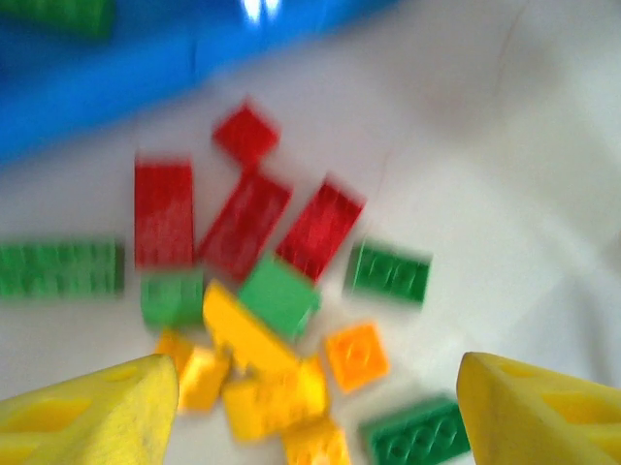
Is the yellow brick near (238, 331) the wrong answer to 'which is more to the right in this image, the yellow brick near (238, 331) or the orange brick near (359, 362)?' yes
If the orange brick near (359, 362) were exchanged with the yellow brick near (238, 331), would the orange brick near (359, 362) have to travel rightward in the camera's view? no
